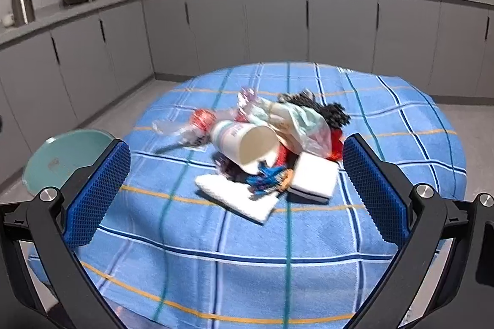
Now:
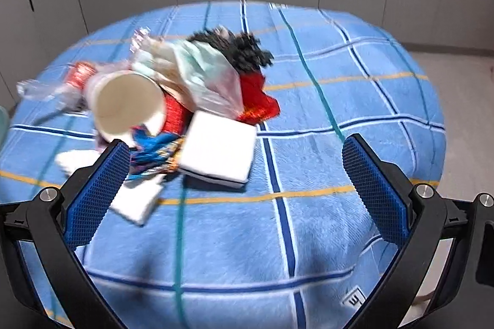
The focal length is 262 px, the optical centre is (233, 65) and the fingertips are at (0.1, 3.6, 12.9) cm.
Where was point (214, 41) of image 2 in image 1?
[310, 104]
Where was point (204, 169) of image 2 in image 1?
[308, 188]
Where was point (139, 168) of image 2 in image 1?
[261, 187]
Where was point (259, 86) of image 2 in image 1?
[338, 137]
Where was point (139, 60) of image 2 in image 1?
[253, 113]
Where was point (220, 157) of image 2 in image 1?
[317, 181]
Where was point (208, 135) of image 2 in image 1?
[310, 168]
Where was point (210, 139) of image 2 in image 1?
[311, 170]
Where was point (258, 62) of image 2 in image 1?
[341, 122]
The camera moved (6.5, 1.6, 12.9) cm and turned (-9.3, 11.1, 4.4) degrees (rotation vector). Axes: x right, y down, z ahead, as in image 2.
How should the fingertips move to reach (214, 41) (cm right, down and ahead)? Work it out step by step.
In image 1: (310, 104)
Lens distortion: too large to triangulate
Estimated depth ≈ 28.8 cm
Right of the camera = (x − centre x) × depth ÷ focal length = (214 − 233) × 28.8 ÷ 262 = -2.1 cm
Down from the camera = (y − centre y) × depth ÷ focal length = (41 − 65) × 28.8 ÷ 262 = -2.6 cm
Offset = (right, down, depth) − fingertips = (-2.1, -2.6, 28.8) − (0.1, 3.6, 12.9) = (-2.2, -6.2, 15.9) cm
Would closing now pinch that exact spot? no
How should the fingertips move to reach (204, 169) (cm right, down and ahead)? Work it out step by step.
In image 1: (308, 188)
Lens distortion: too large to triangulate
Estimated depth ≈ 19.2 cm
Right of the camera ≈ -2.2 cm
Down from the camera ≈ 8.2 cm
Offset = (right, down, depth) − fingertips = (-2.2, 8.2, 19.2) − (0.1, 3.6, 12.9) = (-2.3, 4.6, 6.3) cm
Would closing now pinch that exact spot? no
